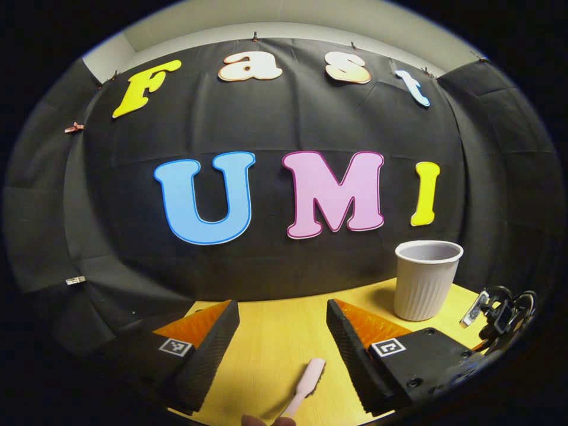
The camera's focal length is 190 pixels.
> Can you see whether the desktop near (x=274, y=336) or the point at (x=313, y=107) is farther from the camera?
Out of the desktop near (x=274, y=336) and the point at (x=313, y=107), the one further from the camera is the point at (x=313, y=107).
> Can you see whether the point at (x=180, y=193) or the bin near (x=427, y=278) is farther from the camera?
Out of the point at (x=180, y=193) and the bin near (x=427, y=278), the one further from the camera is the point at (x=180, y=193).
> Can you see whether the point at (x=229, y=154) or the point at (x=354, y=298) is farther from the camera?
Out of the point at (x=229, y=154) and the point at (x=354, y=298), the one further from the camera is the point at (x=354, y=298).
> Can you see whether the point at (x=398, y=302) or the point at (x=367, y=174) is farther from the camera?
Out of the point at (x=398, y=302) and the point at (x=367, y=174), the one further from the camera is the point at (x=367, y=174).
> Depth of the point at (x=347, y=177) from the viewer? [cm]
The distance from the camera to the point at (x=347, y=177) is 56.9 cm.
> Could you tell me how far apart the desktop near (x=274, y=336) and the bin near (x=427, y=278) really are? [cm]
Measured point to point, the desktop near (x=274, y=336) and the bin near (x=427, y=278) are 45.8 cm apart.
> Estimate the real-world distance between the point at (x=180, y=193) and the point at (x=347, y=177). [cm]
A straight line from the point at (x=180, y=193) to the point at (x=347, y=177) would be 51.0 cm long.
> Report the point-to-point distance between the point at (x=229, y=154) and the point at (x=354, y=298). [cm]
Between the point at (x=229, y=154) and the point at (x=354, y=298), the distance is 69.9 cm.
